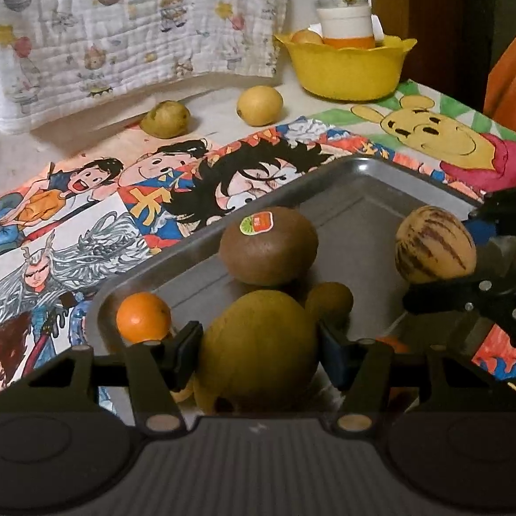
Q: At a constant speed, which of the stickered brown kiwi or the lemon would the camera reach sooner if heading straight for it?
A: the stickered brown kiwi
Q: If the camera fired its flash, would the lemon catch more of that light than the stickered brown kiwi?
A: no
